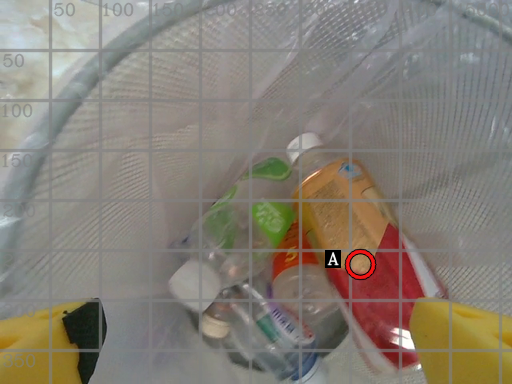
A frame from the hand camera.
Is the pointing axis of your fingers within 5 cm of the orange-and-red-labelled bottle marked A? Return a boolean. False
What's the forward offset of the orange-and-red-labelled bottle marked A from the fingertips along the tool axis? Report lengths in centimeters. 9.6
